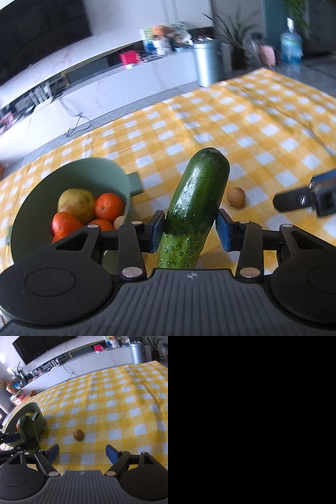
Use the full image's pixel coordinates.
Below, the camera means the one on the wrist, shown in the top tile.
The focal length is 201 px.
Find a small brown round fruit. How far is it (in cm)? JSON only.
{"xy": [236, 197], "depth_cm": 26.1}
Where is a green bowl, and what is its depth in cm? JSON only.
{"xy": [27, 218], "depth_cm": 22.0}
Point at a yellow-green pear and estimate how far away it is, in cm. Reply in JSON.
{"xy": [76, 203], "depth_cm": 24.4}
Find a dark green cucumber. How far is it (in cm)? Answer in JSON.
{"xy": [197, 204], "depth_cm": 12.9}
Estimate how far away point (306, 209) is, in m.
0.244
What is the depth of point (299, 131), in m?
0.361
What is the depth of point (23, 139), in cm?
127.9
